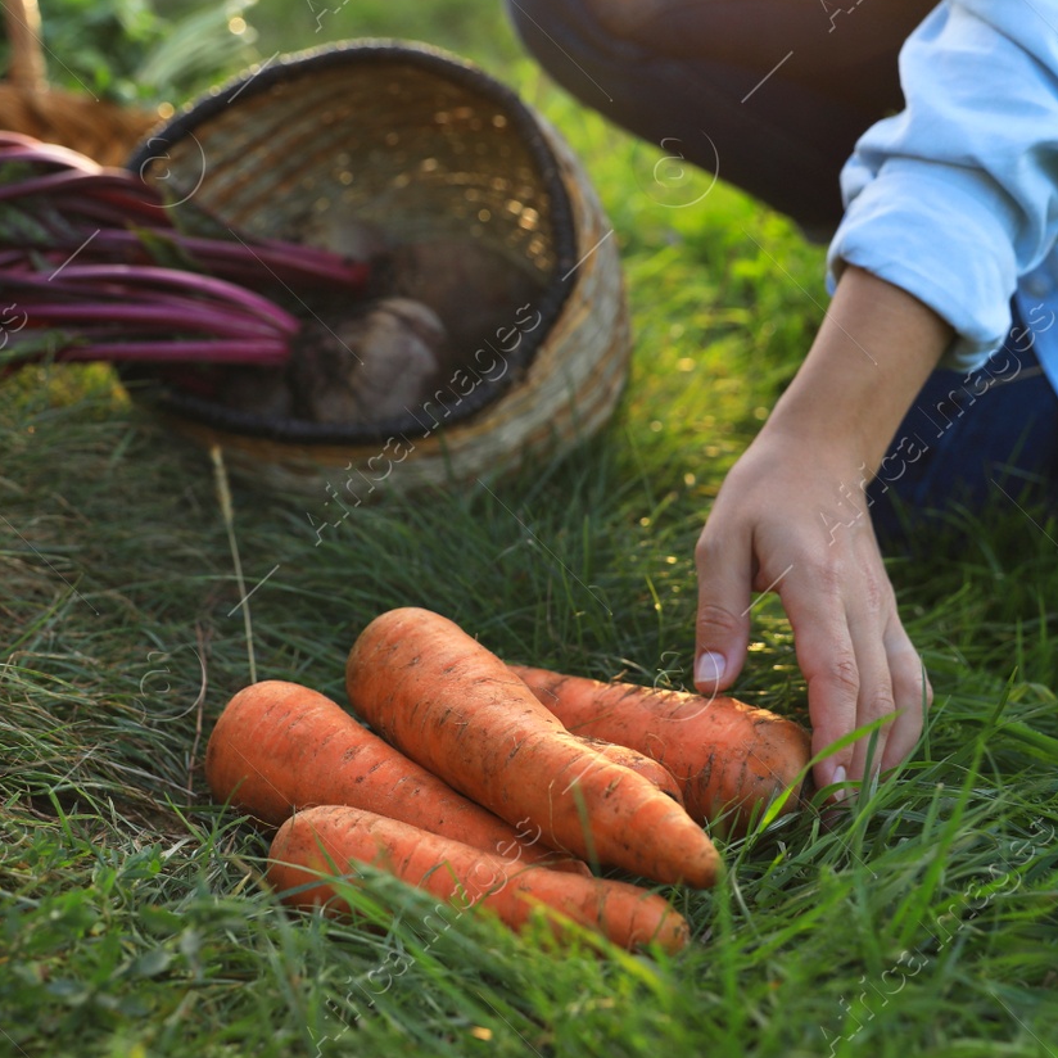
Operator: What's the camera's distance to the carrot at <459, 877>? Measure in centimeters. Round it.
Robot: It's 65 centimeters away.
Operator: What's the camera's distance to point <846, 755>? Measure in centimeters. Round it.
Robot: It's 66 centimeters away.
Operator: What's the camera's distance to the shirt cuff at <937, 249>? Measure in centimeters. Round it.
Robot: It's 65 centimeters away.
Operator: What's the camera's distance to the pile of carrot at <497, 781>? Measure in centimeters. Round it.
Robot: It's 70 centimeters away.
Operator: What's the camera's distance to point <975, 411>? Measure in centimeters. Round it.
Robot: It's 92 centimeters away.
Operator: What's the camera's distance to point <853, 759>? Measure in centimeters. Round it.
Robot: It's 67 centimeters away.
